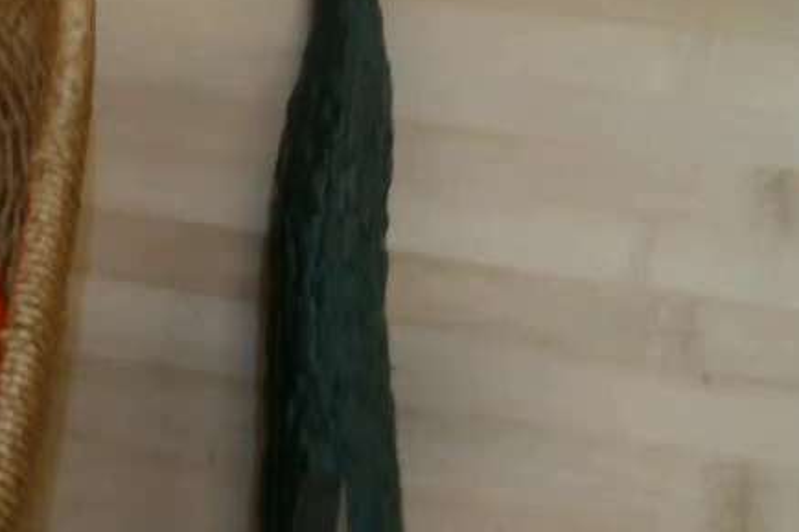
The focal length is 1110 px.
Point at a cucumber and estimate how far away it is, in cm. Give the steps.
Position in the image: (326, 383)
Endpoints: (268, 265), (388, 261)
Size in pixels = √((388 − 268)² + (265 − 261)²) = 120 px
Physical size ≈ 3.3 cm
Distance = focal length × physical size ÷ size in pixels = 1110 × 3.3 ÷ 120 = 30.5 cm
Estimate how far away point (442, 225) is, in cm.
34.3
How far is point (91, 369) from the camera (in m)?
0.328
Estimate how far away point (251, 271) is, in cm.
33.9
